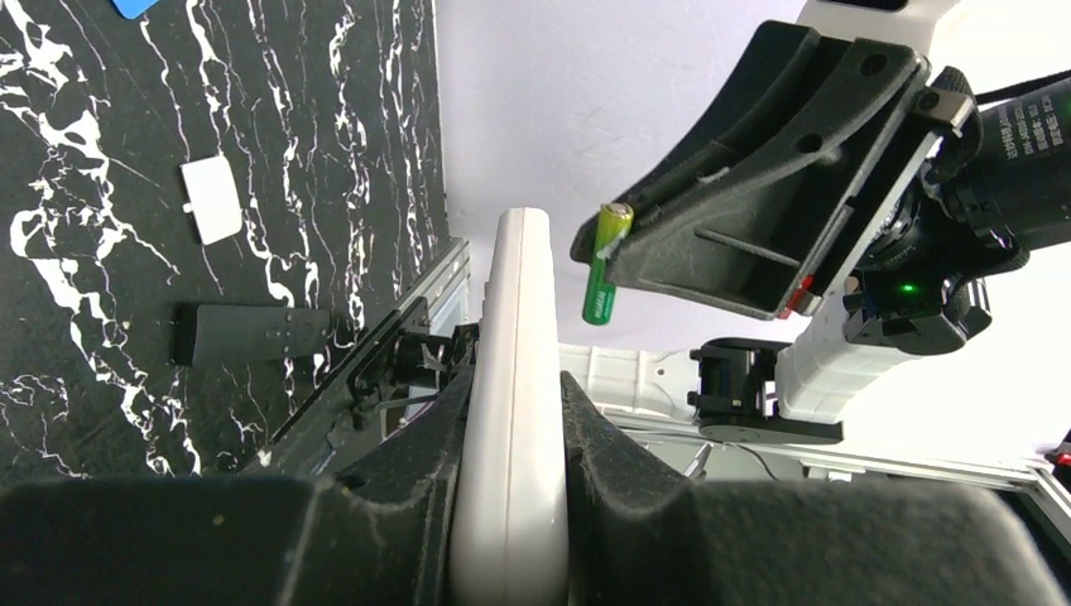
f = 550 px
Query: Tell me the distance from the viewpoint to the green battery located at (615, 213). Answer in a sentence.
Result: The distance from the camera to the green battery located at (615, 213) is 0.173 meters.
Query: How far does the camera sit from the small white tabbed plate located at (206, 173)? Answer in a sentence.
Result: From the lens, the small white tabbed plate located at (206, 173) is about 0.328 meters away.
Query: Figure out the length of the small white tabbed plate located at (206, 173). Answer in a sentence.
Result: Tip to tip, the small white tabbed plate located at (206, 173) measures about 0.049 meters.
